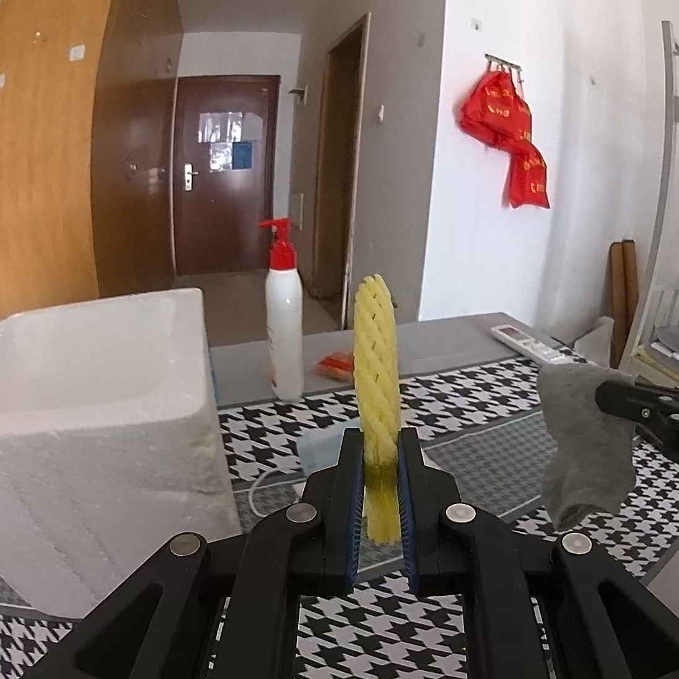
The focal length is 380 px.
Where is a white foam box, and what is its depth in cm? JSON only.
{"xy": [68, 424], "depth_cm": 10.8}
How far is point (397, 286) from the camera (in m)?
1.727
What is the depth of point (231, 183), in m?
3.290
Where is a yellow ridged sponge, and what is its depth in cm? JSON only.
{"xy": [376, 381], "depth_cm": 12.6}
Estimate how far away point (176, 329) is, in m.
0.197
